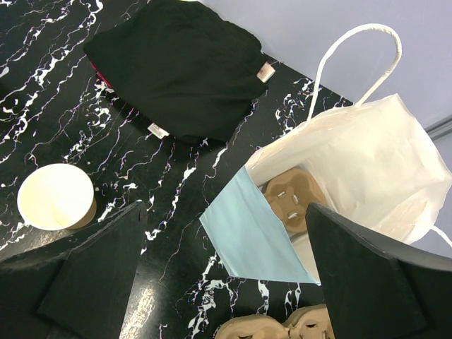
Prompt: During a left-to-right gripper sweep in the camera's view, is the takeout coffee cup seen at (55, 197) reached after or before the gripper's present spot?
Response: before

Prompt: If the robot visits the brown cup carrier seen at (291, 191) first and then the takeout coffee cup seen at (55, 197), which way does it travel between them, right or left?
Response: left

